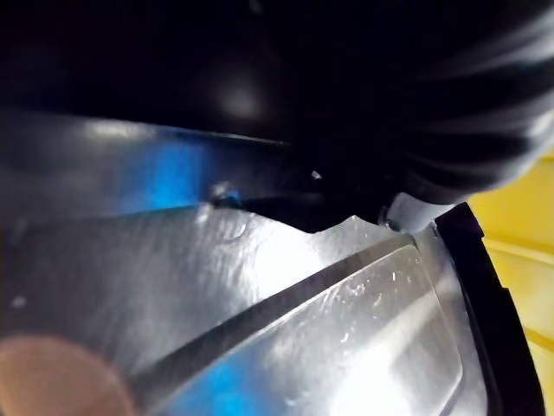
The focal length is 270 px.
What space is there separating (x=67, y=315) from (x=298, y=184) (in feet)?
0.227

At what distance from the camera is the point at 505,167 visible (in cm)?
5.8

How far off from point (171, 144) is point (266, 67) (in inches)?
1.21

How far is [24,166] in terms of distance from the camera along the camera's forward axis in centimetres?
5.1

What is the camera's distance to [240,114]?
0.076 m

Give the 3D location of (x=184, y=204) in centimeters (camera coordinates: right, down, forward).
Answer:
(-2.6, -0.5, 7.2)

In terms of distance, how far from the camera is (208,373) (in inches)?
2.54

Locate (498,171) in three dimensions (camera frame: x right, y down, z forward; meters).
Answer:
(0.047, -0.011, 0.059)

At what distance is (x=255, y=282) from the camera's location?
0.261 feet

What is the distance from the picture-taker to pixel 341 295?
0.102 meters

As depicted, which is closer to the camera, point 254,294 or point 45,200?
point 45,200

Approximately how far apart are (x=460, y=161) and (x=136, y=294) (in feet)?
0.257

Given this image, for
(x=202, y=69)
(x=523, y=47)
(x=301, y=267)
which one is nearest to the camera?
(x=523, y=47)

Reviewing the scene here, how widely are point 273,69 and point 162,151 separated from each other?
35 mm

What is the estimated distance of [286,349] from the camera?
80mm

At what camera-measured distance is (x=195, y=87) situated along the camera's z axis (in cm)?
6.7

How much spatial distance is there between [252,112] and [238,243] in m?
0.038

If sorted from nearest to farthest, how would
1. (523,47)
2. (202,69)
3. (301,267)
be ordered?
(523,47) → (202,69) → (301,267)

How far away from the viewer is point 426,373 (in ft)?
0.403

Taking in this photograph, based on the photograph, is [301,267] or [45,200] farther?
[301,267]

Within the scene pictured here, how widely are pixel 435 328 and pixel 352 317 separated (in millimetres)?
68

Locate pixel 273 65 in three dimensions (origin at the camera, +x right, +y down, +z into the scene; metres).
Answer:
(-0.002, -0.039, 0.068)
